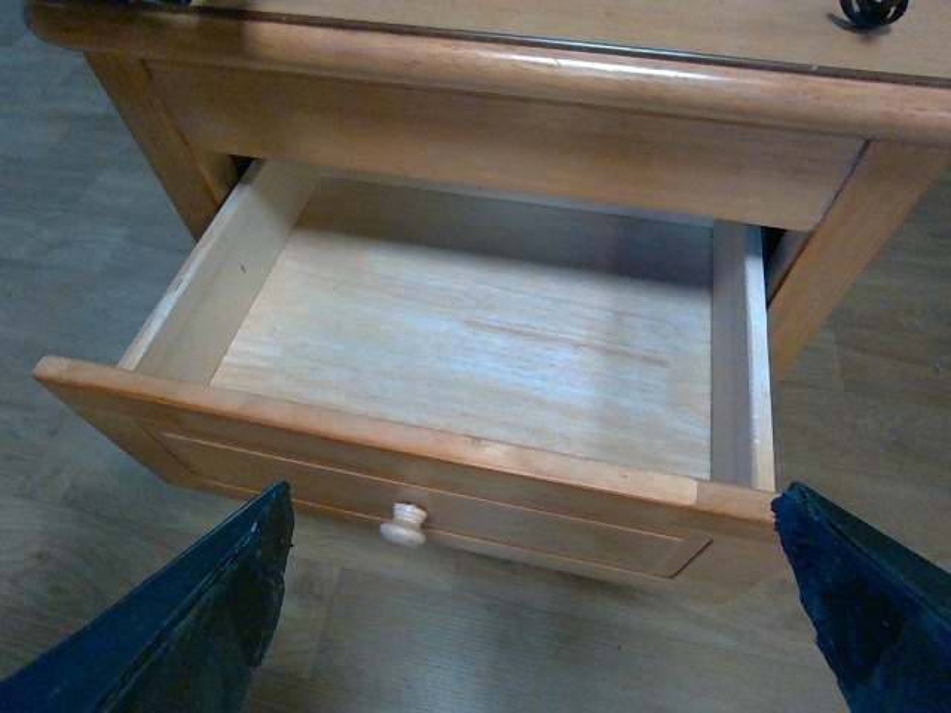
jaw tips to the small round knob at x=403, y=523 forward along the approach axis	14.5 centimetres
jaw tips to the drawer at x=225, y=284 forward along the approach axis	29.0 centimetres
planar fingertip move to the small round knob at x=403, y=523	Left by 4.6 centimetres, down by 15.3 centimetres
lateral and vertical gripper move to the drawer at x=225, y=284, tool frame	Left by 17.6 centimetres, down by 8.1 centimetres
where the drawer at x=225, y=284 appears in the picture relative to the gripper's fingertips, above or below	Above
